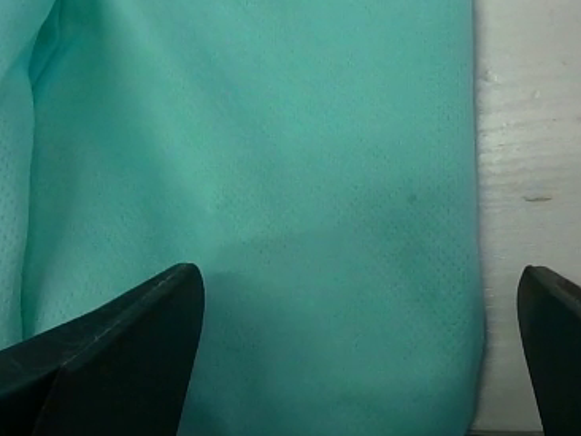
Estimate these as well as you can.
Between pixel (130, 319) and pixel (340, 18), how much farther out is the latter? No need to be exact.
2 in
what depth is pixel (143, 103) at
No need to be exact.
7 in
Where along the depth axis is pixel (294, 419), counting from the camera? No need to be exact.
6 in
the camera and pixel (280, 2) less than 4 in apart?
no
what is distance of pixel (223, 328) to the camera
No need to be exact.
7 in
please estimate depth for pixel (54, 414)
No need to be exact.
3 in
